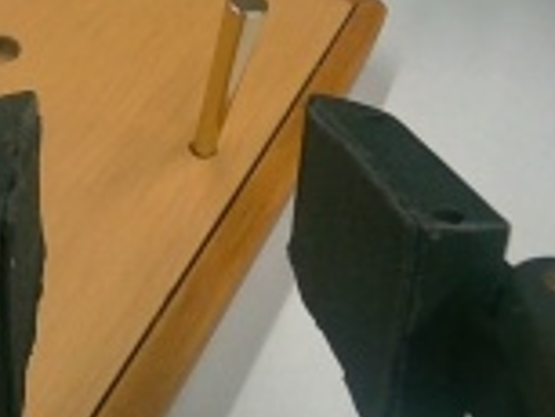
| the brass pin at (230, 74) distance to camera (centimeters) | 17 |
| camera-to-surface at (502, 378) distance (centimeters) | 8 |
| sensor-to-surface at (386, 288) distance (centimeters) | 9 |
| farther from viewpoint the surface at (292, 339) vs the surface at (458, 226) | surface at (292, 339) |
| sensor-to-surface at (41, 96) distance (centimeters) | 18 |
